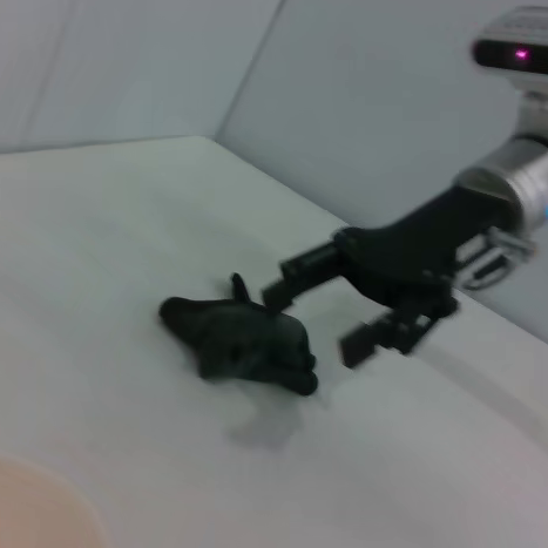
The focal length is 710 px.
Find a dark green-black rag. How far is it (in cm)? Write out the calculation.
Position in the image: (244, 343)
Edge pixels: (183, 298), (310, 395)
Size in pixels = √((310 - 183)² + (395 - 298)²) = 160 px
Actual size ≈ 11.0 cm
Depth = focal length × actual size / size in pixels = 710 × 11.0 / 160 = 48.8 cm
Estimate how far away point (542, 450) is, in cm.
59.3
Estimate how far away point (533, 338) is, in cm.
83.4
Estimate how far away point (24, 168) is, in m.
0.61
